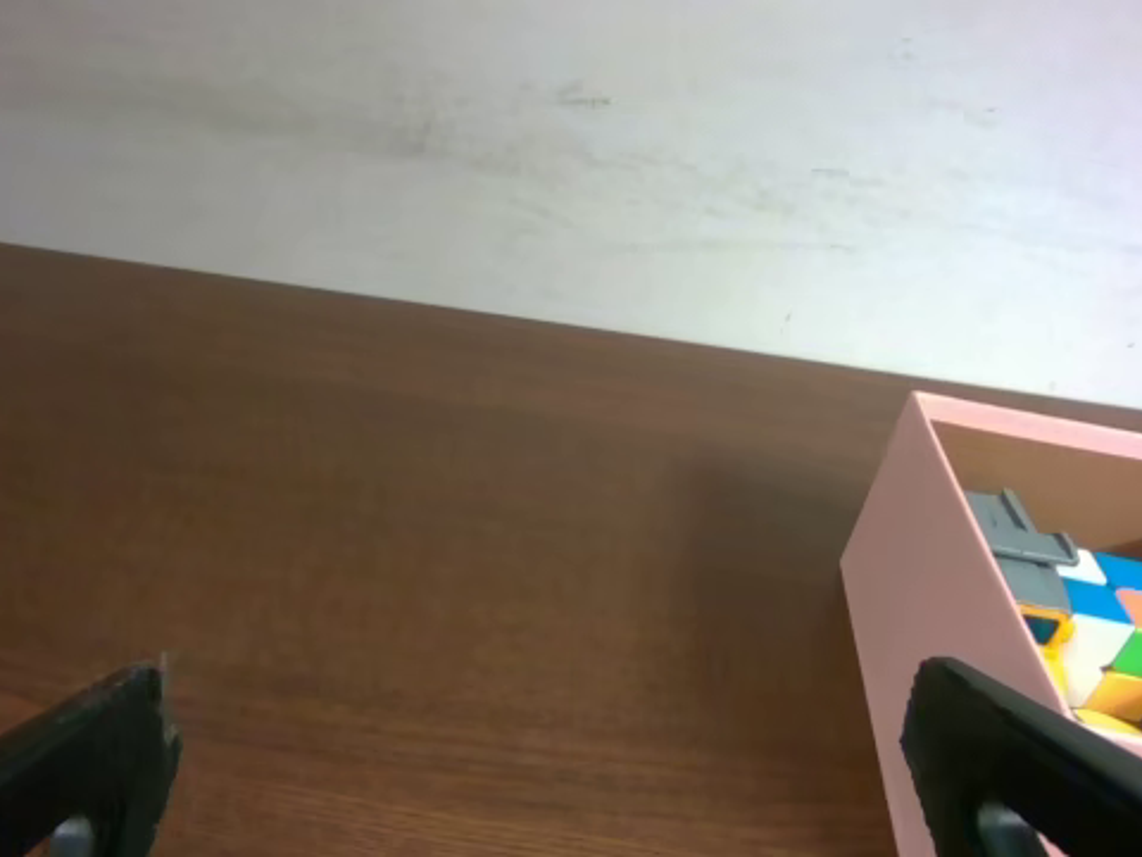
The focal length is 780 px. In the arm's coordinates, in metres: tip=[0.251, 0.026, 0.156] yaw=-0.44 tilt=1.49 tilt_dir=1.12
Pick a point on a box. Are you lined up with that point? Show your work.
Box: at (1124, 489)
Spot straight below the gripper: below the picture
Offset right in the picture ≈ 0.274 m
Offset up in the picture ≈ 0.221 m
Picture right, in the arm's axes = (cos(yaw), sin(yaw)) = (cos(-0.44), sin(-0.44)) = (0.905, -0.426)
Picture up, in the arm's axes = (-sin(yaw), cos(yaw)) = (0.426, 0.905)
Move = offset right × picture right + offset up × picture up = 0.274 × (0.905, -0.426) + 0.221 × (0.426, 0.905) = (0.342, 0.083) m
Goal = tip + move = (0.251, 0.026) + (0.342, 0.083) = (0.593, 0.109) m
Distance to move = √(0.342² + 0.083²) = 0.352 m
Lined up (within 0.02 m)? 0.352 ≥ 0.02, so no
